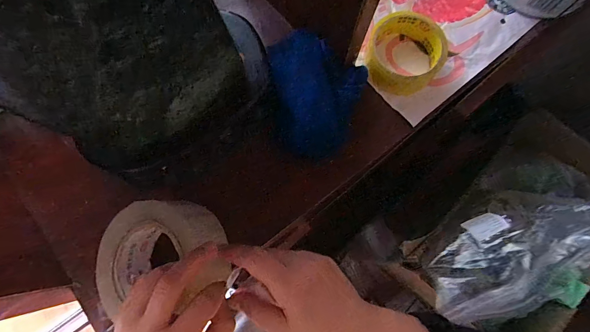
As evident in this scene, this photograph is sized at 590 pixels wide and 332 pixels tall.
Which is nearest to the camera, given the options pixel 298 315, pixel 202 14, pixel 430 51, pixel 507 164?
pixel 298 315

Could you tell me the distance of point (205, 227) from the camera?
30.9 cm

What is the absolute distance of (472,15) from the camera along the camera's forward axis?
0.426 m

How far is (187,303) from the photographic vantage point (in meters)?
0.268

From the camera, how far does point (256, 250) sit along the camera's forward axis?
287 millimetres

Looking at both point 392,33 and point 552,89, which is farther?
point 552,89

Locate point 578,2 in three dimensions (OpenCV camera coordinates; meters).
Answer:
(0.341, -0.197, 0.412)

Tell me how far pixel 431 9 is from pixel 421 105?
0.133 meters

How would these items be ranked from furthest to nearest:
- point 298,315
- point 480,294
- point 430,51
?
point 430,51 → point 480,294 → point 298,315

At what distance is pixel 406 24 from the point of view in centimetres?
40.6

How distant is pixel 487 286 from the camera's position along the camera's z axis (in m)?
0.361

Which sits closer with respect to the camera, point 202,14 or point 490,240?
point 202,14

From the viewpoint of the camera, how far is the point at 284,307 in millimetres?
268

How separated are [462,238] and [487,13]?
0.281 meters

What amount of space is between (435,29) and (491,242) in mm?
253

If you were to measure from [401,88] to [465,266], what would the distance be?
8.52 inches

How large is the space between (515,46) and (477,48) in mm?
49

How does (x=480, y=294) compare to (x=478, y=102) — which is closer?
(x=480, y=294)

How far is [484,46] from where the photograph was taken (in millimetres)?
419

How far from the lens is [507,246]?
0.379m

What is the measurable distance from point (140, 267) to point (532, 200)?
1.549ft

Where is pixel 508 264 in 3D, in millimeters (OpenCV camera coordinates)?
(225, 105, 361)

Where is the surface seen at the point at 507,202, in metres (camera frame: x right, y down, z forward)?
(0.283, 0.049, 0.456)
